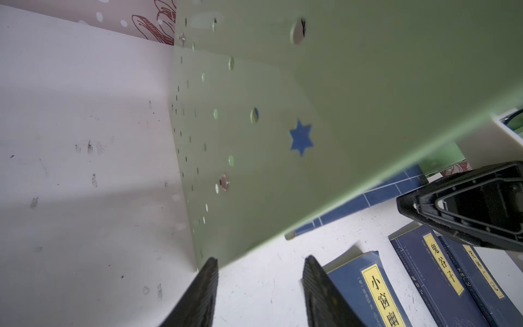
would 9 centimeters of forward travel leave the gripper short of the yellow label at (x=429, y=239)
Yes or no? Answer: Yes
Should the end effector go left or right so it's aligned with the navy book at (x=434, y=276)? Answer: Right
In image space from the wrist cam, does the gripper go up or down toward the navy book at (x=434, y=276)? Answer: Down
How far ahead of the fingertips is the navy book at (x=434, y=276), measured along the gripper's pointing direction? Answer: 12.8 centimeters
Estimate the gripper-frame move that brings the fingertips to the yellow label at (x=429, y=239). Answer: Right 32.5 centimeters / down 19.7 centimeters / forward 18.5 centimeters
